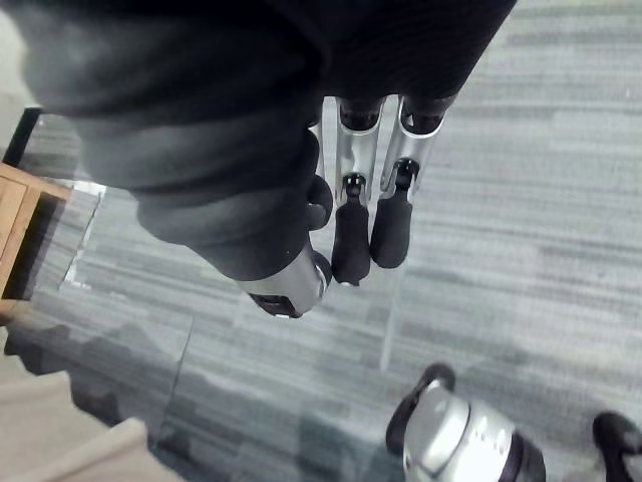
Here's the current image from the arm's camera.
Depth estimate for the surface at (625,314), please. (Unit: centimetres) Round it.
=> Roughly 51 centimetres from the viewpoint.
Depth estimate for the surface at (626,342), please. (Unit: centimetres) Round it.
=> Roughly 50 centimetres from the viewpoint.
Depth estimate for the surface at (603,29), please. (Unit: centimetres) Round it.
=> Roughly 60 centimetres from the viewpoint.
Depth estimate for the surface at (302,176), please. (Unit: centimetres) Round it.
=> Roughly 7 centimetres from the viewpoint.
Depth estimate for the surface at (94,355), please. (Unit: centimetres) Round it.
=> Roughly 87 centimetres from the viewpoint.
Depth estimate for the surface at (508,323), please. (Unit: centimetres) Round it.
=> Roughly 56 centimetres from the viewpoint.
